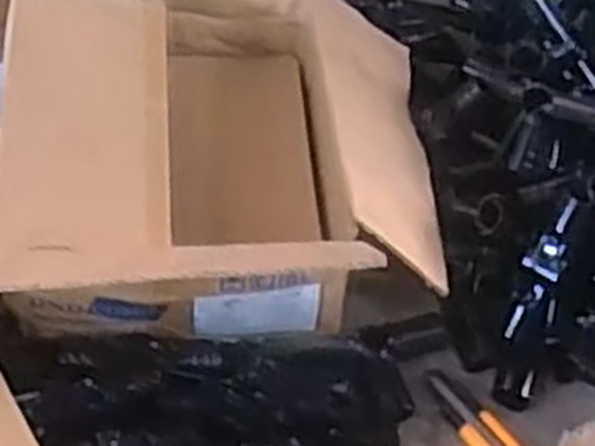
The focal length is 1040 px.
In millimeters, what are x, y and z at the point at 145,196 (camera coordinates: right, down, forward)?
(-122, -21, 825)

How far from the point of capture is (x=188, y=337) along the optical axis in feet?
2.76

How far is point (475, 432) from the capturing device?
86.3cm

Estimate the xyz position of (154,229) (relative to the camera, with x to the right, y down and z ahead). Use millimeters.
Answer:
(-110, 5, 790)

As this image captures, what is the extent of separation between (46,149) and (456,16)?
499mm

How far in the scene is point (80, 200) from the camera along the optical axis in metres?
0.82

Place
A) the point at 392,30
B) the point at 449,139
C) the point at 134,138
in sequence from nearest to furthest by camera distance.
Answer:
the point at 134,138
the point at 449,139
the point at 392,30

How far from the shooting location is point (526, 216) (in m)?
0.88

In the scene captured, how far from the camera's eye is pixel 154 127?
873 millimetres

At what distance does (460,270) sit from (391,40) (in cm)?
29.6

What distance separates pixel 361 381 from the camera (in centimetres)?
85.8

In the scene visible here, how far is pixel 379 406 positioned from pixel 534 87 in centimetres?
32.1

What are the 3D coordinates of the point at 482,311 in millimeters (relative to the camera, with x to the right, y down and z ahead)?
(155, 75, 890)

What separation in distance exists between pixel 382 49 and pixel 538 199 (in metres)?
0.24

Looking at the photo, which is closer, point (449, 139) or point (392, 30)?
point (449, 139)

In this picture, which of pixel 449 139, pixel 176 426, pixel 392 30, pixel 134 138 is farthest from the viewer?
pixel 392 30

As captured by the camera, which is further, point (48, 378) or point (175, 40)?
point (175, 40)

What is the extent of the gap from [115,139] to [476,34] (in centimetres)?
41.3

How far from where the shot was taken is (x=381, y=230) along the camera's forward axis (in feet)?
2.64

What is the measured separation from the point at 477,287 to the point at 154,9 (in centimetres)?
39.3

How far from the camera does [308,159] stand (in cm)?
96.1

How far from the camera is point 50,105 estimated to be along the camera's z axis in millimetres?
869

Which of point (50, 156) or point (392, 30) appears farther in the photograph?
point (392, 30)
